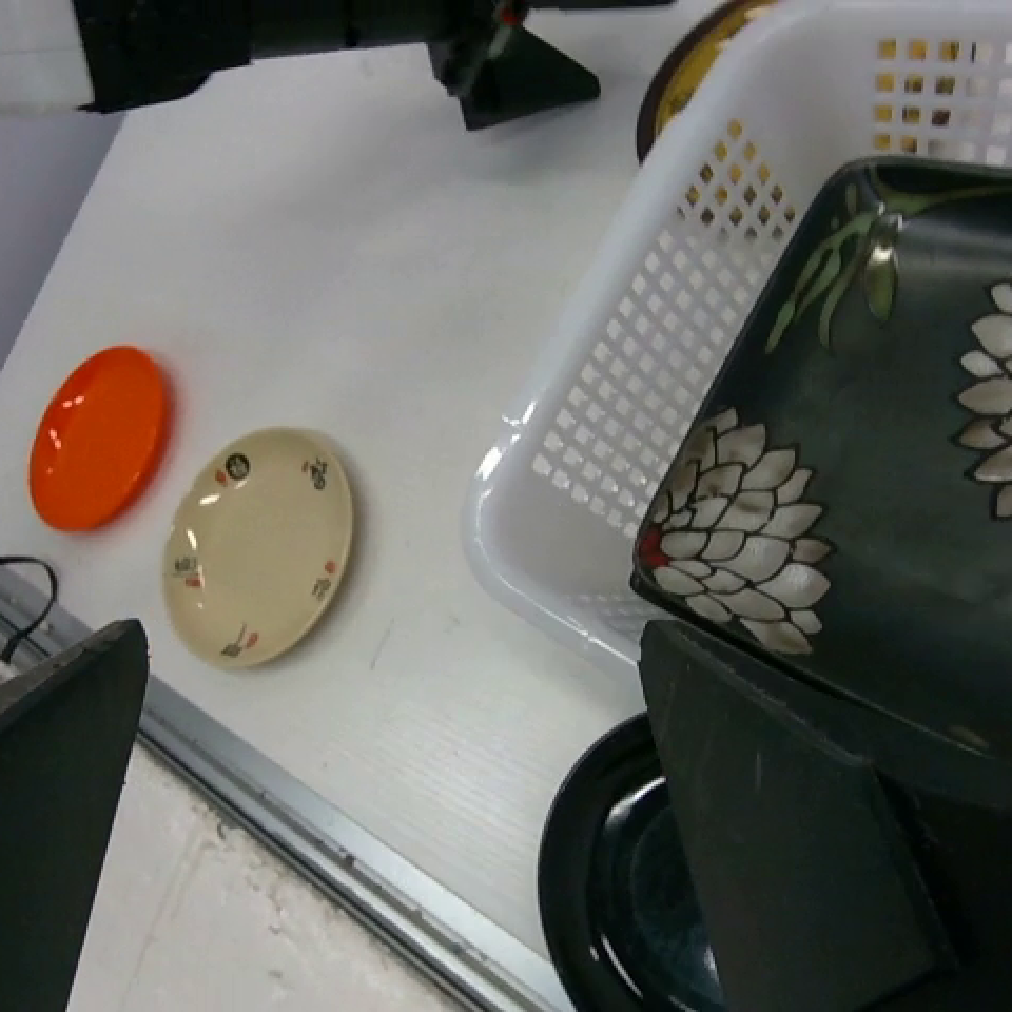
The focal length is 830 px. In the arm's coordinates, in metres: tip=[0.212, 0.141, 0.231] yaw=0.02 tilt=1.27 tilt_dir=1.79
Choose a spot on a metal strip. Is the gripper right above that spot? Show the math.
Metal strip: at (412, 911)
Where the gripper would land: (718, 744)
Error right in the image ≈ -0.151 m
Error up in the image ≈ -0.069 m
Image right, in the arm's axes = (cos(yaw), sin(yaw)) = (cos(0.02), sin(0.02)) = (1.000, 0.020)
Image up, in the arm's axes = (-sin(yaw), cos(yaw)) = (-0.020, 1.000)
Move = error right × image right + error up × image up = -0.151 × (1.000, 0.020) + (-0.069) × (-0.020, 1.000) = (-0.150, -0.072) m
New position = tip + move = (0.212, 0.141) + (-0.150, -0.072) = (0.062, 0.069) m
Length of the move = √((-0.150)² + (-0.072)²) = 0.166 m
Lined up (within 0.02 m)? 0.166 ≥ 0.02, so no
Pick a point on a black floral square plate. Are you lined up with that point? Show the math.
Black floral square plate: at (857, 517)
Where the gripper would land: (718, 744)
Error right in the image ≈ 0.070 m
Error up in the image ≈ 0.069 m
Image right, in the arm's axes = (cos(yaw), sin(yaw)) = (cos(0.02), sin(0.02)) = (1.000, 0.020)
Image up, in the arm's axes = (-sin(yaw), cos(yaw)) = (-0.020, 1.000)
Move = error right × image right + error up × image up = 0.070 × (1.000, 0.020) + 0.069 × (-0.020, 1.000) = (0.069, 0.070) m
New position = tip + move = (0.212, 0.141) + (0.069, 0.070) = (0.281, 0.211) m
Length of the move = √(0.069² + 0.070²) = 0.098 m
Lined up (within 0.02 m)? 0.098 ≥ 0.02, so no
